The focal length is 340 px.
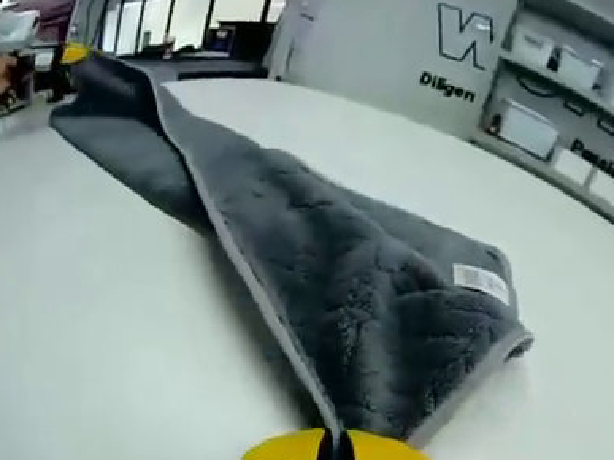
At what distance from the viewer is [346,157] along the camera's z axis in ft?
1.495

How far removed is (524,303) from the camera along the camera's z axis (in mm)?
231

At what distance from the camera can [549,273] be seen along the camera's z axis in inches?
11.47

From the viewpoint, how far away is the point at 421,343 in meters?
0.149

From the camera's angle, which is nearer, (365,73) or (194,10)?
(365,73)

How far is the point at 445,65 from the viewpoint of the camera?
2280 millimetres

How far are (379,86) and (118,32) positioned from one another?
18.012 feet

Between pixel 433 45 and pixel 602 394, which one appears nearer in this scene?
pixel 602 394

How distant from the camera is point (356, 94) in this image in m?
2.692

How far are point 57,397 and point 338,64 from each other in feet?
9.713

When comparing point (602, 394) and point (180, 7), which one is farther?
point (180, 7)

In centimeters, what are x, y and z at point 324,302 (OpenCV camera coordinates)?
(0.9, 3.6, 16.5)

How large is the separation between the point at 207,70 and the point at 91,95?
2.211 metres

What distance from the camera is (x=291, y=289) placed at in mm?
175

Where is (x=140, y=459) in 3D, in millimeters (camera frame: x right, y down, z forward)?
(-66, 83, 93)

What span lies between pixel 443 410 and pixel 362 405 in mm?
37

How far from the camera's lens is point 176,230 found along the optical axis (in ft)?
0.757

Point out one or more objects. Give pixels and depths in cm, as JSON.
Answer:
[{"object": "towel", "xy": [326, 264], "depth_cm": 18.0}, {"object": "tabletop", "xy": [56, 345], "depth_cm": 12.7}]
